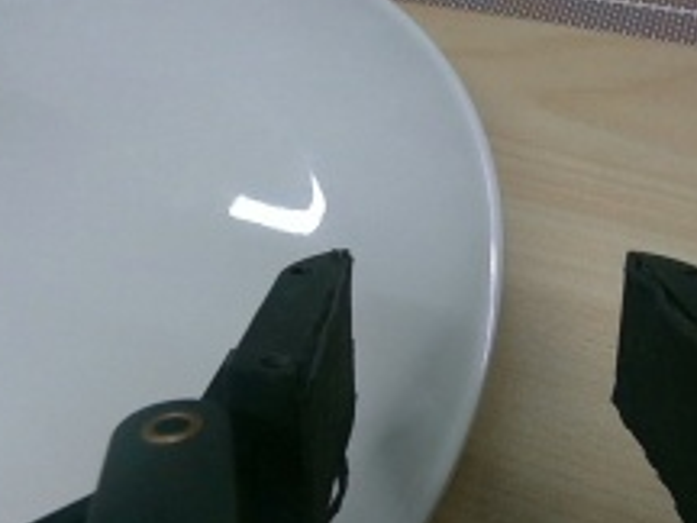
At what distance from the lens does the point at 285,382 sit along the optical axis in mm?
71

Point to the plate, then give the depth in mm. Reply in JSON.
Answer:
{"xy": [37, 195], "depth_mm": 187}

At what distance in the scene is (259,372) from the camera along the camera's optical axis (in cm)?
7.2

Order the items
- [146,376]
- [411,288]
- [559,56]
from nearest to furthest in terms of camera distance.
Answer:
[411,288], [146,376], [559,56]

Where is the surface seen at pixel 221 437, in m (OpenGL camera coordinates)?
(-0.011, -0.016, -0.066)

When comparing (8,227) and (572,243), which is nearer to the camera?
(572,243)

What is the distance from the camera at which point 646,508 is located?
0.122 meters

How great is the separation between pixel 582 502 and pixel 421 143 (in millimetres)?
77

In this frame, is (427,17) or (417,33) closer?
(417,33)

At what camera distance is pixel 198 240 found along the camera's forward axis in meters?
0.172

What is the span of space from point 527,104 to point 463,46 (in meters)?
0.028

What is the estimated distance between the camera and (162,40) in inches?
7.51

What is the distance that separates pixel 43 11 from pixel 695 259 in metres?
0.177

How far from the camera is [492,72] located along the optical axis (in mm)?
184

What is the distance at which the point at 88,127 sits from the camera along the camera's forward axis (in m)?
0.192

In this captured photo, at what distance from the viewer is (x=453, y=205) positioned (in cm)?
13.1

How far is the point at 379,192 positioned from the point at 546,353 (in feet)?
0.164

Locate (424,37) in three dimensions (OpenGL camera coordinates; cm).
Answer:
(1.7, 4.8, -15.0)
